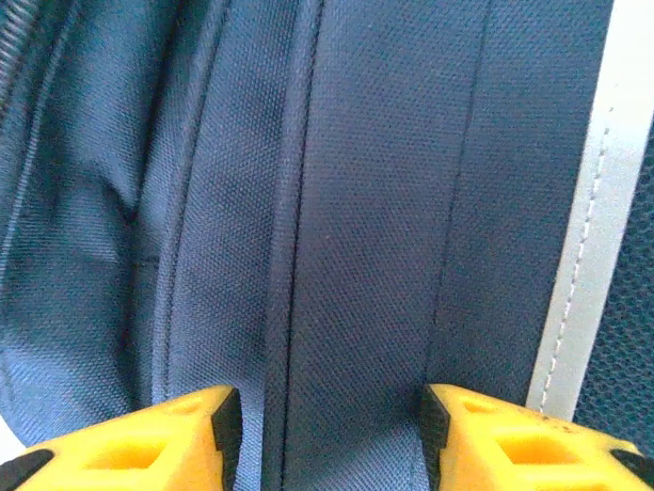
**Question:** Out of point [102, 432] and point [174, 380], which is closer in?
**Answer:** point [102, 432]

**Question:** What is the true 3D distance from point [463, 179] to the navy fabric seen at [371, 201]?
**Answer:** 0.020 meters

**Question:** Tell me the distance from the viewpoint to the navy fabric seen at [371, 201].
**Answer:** 0.082 meters

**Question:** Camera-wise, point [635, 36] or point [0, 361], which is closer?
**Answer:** point [635, 36]

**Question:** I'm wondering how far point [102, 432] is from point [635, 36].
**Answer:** 0.116 meters

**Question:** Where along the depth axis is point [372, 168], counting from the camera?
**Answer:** 0.081 meters

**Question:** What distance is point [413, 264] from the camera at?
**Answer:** 0.087 meters

